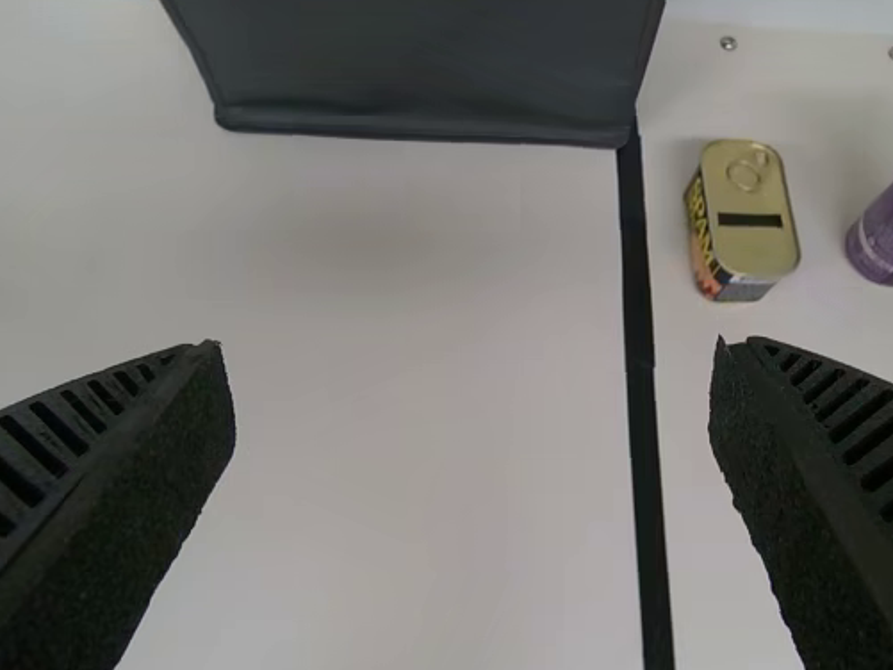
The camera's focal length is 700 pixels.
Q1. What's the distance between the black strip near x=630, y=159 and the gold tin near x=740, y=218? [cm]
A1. The segment joining the black strip near x=630, y=159 and the gold tin near x=740, y=218 has a length of 10.4 centimetres.

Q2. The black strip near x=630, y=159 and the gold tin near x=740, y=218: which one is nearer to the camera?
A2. Between the black strip near x=630, y=159 and the gold tin near x=740, y=218, the one closer to the camera is the gold tin.

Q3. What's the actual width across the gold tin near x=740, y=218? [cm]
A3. To fit around the gold tin near x=740, y=218, the fingers should spread 6.4 centimetres.

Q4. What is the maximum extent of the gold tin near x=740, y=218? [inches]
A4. The maximum extent of the gold tin near x=740, y=218 is roughly 4.2 inches.

